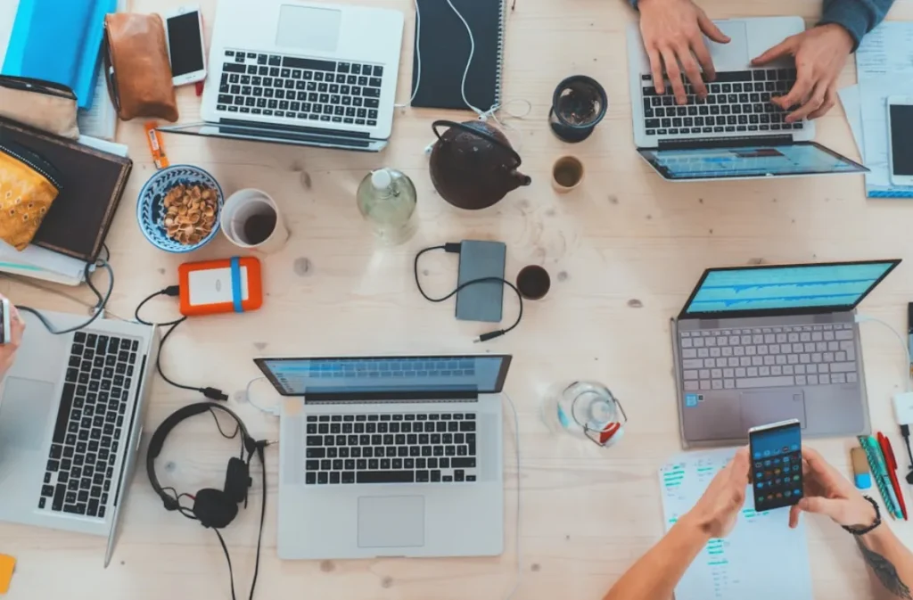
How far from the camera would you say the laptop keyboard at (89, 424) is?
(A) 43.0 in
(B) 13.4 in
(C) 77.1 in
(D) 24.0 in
(A) 43.0 in
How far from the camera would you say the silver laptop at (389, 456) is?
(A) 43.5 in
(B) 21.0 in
(A) 43.5 in
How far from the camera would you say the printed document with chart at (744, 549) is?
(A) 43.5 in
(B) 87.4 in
(A) 43.5 in
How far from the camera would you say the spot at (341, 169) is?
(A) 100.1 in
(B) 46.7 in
(B) 46.7 in
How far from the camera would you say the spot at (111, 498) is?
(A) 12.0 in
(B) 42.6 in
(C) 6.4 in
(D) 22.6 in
(B) 42.6 in
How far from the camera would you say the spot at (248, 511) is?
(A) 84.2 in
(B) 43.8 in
(B) 43.8 in
